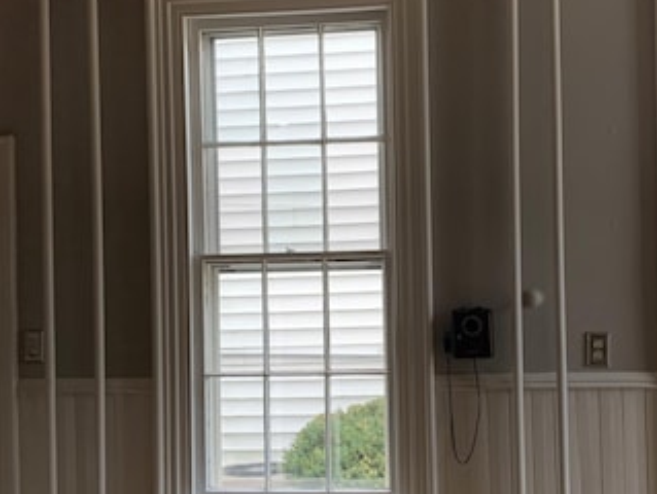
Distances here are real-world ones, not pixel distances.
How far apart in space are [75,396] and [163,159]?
34.8 inches

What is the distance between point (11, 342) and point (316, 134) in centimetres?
129

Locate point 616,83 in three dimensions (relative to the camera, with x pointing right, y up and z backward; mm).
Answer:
(947, 537, -2927)

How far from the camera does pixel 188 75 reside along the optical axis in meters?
3.19

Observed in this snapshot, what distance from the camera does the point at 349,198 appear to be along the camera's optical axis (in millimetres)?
3111

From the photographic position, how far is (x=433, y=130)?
9.89ft

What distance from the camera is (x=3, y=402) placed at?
3.24 meters

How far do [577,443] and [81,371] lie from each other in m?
1.72

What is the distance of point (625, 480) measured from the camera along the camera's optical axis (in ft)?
9.39

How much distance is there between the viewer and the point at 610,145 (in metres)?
2.92

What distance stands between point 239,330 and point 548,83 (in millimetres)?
1344

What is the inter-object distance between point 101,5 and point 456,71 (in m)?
1.26

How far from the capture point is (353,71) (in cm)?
314

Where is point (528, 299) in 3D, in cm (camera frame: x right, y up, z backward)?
(66, -17, -294)

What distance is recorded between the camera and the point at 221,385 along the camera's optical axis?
125 inches

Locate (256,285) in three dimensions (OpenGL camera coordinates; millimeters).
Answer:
(-247, -134, -3163)

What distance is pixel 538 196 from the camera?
2950mm

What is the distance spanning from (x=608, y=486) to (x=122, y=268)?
181 centimetres
